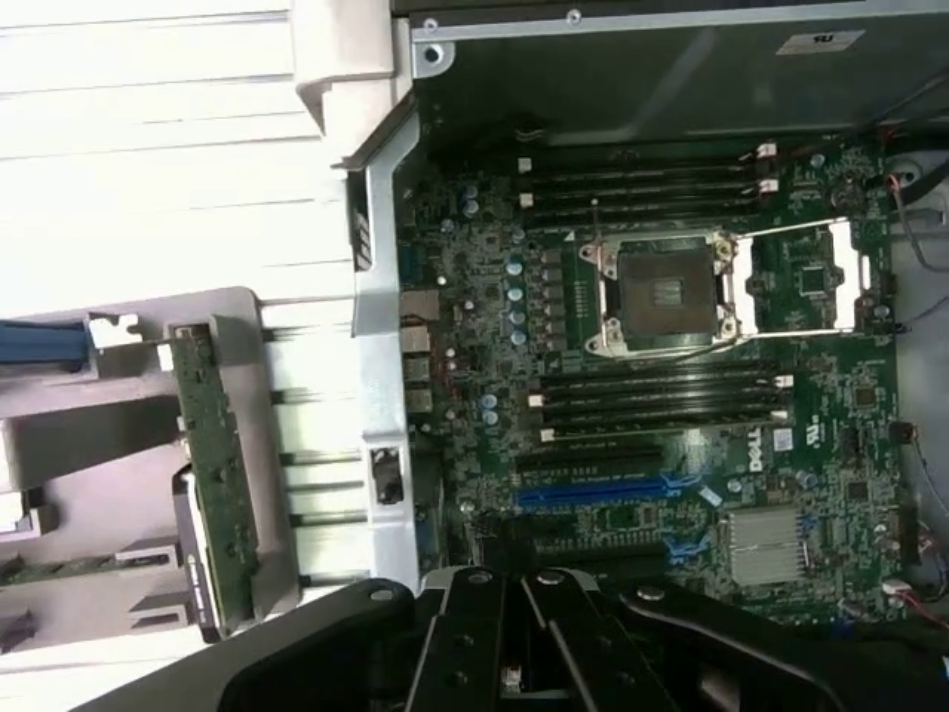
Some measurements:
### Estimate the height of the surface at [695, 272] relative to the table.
It's 0.9 inches up.

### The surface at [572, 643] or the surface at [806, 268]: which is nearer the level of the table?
It's the surface at [806, 268].

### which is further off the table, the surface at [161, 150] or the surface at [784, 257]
It's the surface at [784, 257].

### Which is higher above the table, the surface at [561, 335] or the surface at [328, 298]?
The surface at [561, 335] is higher.

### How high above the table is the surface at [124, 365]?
Its height is 0.8 inches.

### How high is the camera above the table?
The camera is at 14.6 inches.

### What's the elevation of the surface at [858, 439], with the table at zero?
Its height is 1.0 inches.

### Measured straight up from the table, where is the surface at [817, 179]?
Its height is 0.8 inches.

